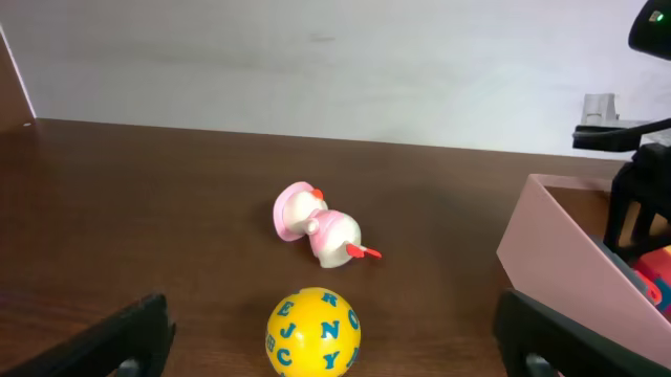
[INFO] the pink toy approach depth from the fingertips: 23.2 cm
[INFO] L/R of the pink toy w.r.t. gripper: Left
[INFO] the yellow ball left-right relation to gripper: Left
